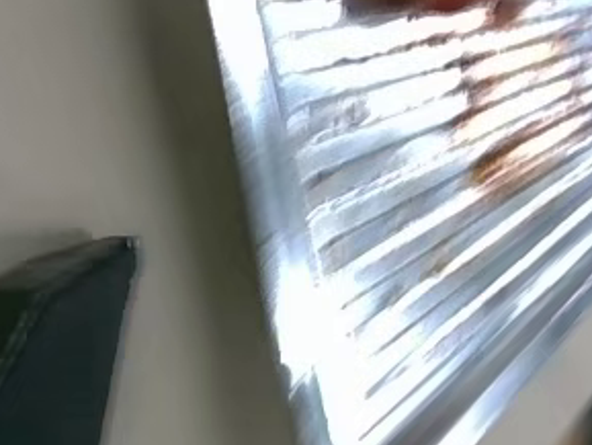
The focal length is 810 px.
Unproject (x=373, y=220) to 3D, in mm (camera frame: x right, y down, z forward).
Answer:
(16, 0, 163)

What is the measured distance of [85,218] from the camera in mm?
106

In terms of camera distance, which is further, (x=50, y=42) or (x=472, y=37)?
(x=472, y=37)

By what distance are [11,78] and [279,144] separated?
39 millimetres

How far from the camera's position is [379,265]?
164 millimetres

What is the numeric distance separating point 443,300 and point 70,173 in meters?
0.103

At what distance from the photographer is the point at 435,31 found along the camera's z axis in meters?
0.180

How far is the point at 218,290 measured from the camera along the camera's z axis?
0.399 ft

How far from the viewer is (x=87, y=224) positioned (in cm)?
10.6

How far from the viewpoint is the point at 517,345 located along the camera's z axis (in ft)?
0.665

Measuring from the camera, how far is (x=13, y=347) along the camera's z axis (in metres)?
0.069

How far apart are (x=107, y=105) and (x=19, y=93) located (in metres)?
0.012

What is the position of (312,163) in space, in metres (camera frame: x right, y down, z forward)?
(0.003, -0.011, 0.146)

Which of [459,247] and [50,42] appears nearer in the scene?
[50,42]

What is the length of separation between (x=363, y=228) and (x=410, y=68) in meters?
0.039

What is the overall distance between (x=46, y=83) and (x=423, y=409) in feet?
0.361

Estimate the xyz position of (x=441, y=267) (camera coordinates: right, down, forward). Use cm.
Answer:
(3.3, 1.0, 18.2)

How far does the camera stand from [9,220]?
98mm

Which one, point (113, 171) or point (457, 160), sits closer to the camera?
point (113, 171)

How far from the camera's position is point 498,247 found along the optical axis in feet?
0.666

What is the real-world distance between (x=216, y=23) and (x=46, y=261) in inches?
1.52
